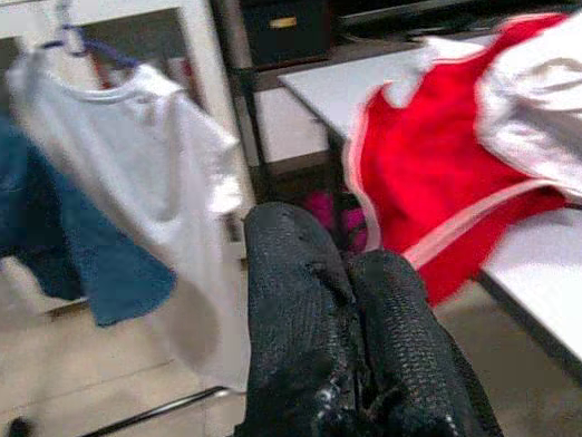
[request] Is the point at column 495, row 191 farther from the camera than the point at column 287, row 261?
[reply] yes
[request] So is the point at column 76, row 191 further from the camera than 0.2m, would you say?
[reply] yes
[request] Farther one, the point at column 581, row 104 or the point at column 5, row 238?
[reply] the point at column 5, row 238
